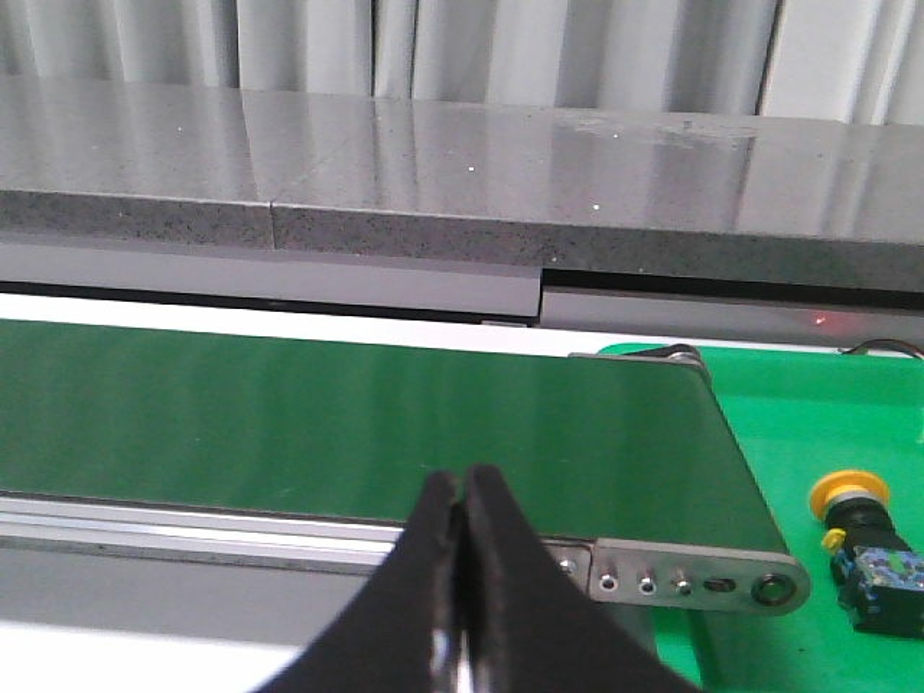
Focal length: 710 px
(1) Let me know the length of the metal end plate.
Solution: 81 mm, roughly.
